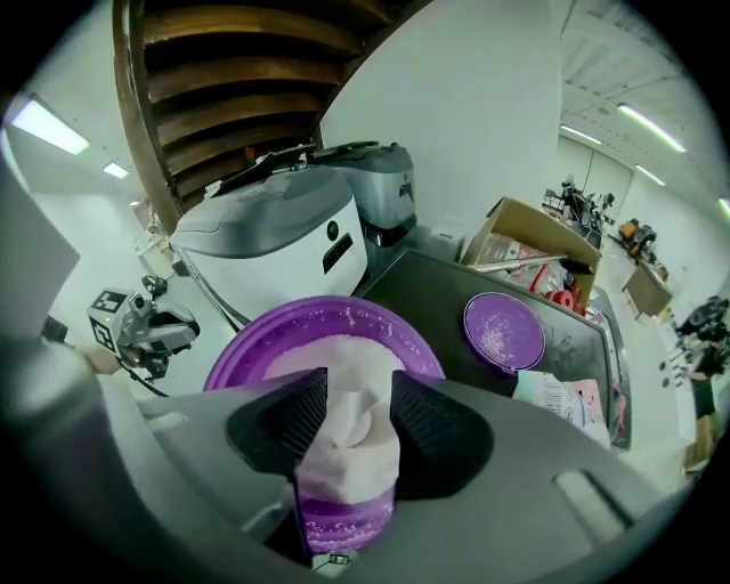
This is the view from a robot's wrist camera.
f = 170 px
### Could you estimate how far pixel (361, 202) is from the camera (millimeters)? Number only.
824

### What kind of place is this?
It looks like a bright indoor lab or workshop with white walls and ceiling lights.

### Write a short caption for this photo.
A gripper works over a purple container of white powder in a robotics workspace.

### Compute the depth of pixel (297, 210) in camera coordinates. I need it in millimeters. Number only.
335

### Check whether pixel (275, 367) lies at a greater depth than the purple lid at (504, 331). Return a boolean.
False

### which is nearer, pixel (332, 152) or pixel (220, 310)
pixel (220, 310)

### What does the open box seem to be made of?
Brown cardboard

